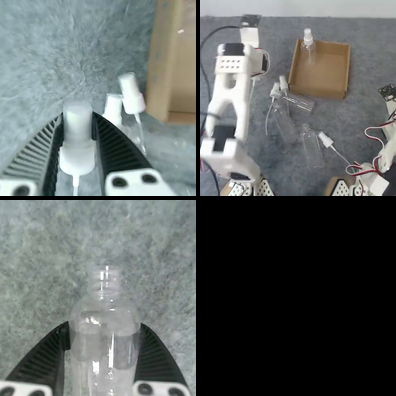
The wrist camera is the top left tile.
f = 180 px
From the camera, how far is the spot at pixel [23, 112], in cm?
The spot at pixel [23, 112] sits about 20.6 cm away.

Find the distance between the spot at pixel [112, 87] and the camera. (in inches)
8.1 in or so.

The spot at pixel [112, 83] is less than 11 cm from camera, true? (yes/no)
No

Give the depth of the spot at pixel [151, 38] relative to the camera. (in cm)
Maybe 20.3 cm.

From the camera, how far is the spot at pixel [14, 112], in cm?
That's 20.5 cm.

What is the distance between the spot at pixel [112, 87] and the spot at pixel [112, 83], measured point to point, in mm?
Somewhere around 4 mm.

